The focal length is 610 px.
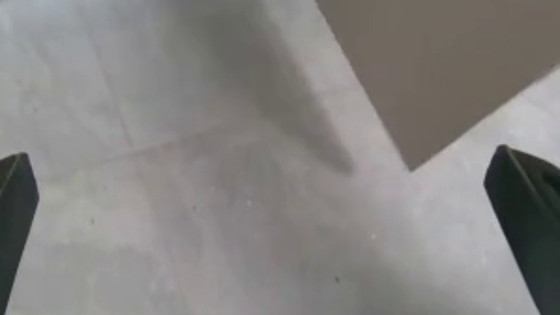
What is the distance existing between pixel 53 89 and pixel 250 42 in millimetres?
260

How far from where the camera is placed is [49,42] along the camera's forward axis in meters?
0.73

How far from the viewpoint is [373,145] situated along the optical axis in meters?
0.84

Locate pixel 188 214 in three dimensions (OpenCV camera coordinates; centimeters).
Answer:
(-11.2, 6.9, 73.1)

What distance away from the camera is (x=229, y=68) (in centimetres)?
79.7

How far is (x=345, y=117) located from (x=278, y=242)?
19.7cm

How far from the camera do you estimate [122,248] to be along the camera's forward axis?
698 millimetres

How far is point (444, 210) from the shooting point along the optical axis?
838 mm

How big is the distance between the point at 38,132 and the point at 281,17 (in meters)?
0.35

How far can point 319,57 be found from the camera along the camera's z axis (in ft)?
2.76

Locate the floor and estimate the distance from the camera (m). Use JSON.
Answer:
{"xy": [182, 60], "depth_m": 0.781}

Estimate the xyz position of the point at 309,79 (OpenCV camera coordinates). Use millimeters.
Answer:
(38, -102, 829)

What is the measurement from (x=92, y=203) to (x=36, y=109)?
132 millimetres

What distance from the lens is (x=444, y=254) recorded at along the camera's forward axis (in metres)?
0.82

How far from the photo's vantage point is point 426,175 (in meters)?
0.84
